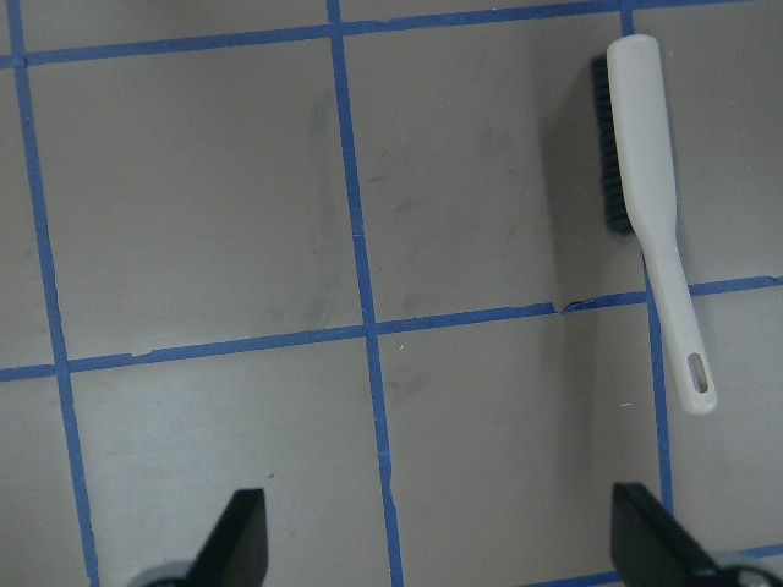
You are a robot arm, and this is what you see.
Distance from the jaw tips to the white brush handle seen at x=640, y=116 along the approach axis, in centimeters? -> 27.6
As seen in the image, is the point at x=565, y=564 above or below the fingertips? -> below
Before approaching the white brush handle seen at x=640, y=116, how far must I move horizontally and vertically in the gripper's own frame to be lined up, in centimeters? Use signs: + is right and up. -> 17.0, 16.5
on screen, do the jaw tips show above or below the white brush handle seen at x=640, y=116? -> below
